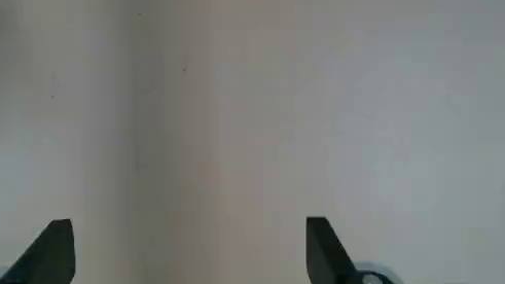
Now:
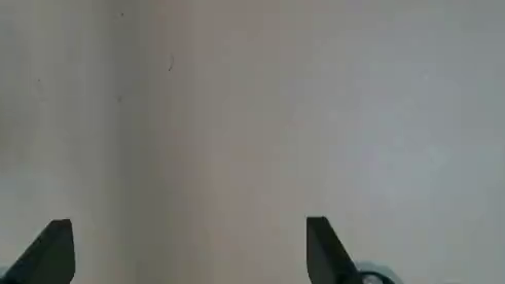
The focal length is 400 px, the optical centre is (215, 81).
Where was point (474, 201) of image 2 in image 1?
[482, 210]
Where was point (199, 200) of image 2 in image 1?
[208, 201]
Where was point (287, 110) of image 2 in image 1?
[299, 114]
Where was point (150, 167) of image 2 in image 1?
[161, 166]
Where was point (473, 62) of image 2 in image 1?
[486, 72]
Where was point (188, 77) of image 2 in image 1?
[202, 78]
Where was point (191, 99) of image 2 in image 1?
[205, 100]
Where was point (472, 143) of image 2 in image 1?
[482, 153]
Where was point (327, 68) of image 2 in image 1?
[341, 74]
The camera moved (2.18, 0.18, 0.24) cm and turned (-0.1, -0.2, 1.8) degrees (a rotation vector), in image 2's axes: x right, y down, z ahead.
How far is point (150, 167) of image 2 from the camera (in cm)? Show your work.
Same point in image 1: (161, 166)
Lens distortion: small
Corrected for the turn = (161, 166) rotated by (0.1, 0.2, -1.8) degrees = (165, 167)
Shift in x = 165 - 150 = 15 px
Pixels from centre = 165 - 215 = -50 px
Depth = (focal length × move right - pixels from centre × move ahead) / shift = (400 × 2.18 - (-50) × 0.24) / 15 = (872 - (-12)) / 15 = 884 / 15 = 58.9 cm
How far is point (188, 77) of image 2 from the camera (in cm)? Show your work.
Same point in image 1: (202, 78)
Lens distortion: small
Corrected for the turn = (202, 78) rotated by (0.1, 0.2, -1.8) degrees = (203, 78)
Shift in x = 203 - 188 = 15 px
Pixels from centre = 203 - 215 = -12 px
Depth = (focal length × move right - pixels from centre × move ahead) / shift = (400 × 2.18 - (-12) × 0.24) / 15 = (872 - (-2.88)) / 15 = 874.88 / 15 = 58.3 cm
